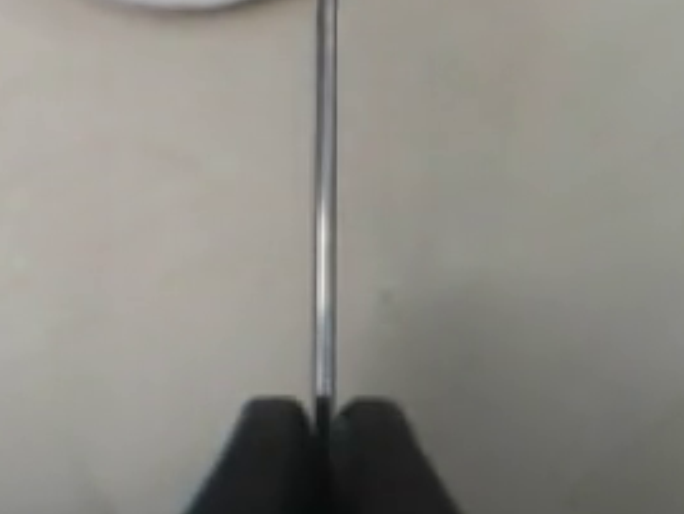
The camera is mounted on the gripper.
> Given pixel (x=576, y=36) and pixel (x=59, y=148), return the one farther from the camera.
pixel (x=576, y=36)
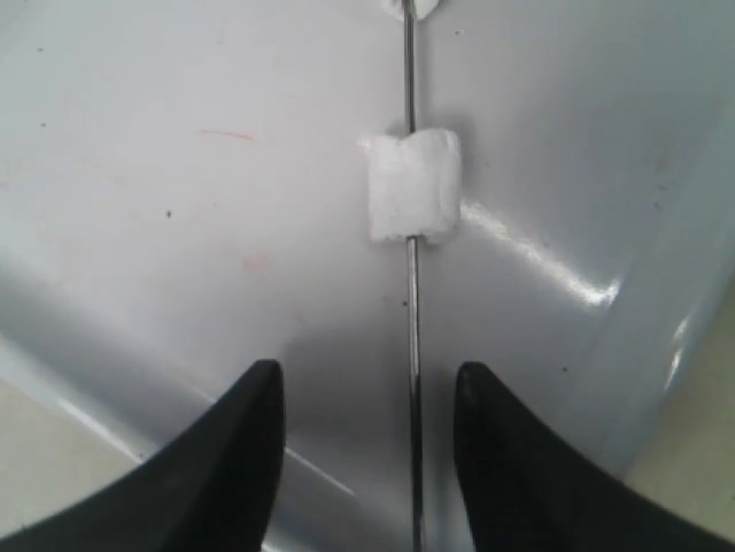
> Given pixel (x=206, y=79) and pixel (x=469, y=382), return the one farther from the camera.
pixel (x=206, y=79)
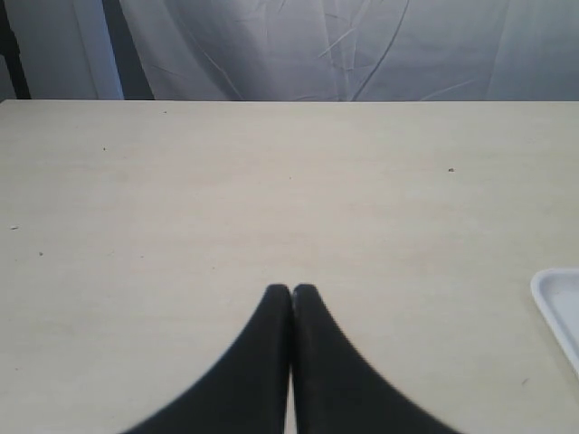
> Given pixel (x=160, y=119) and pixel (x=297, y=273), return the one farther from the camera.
pixel (x=160, y=119)
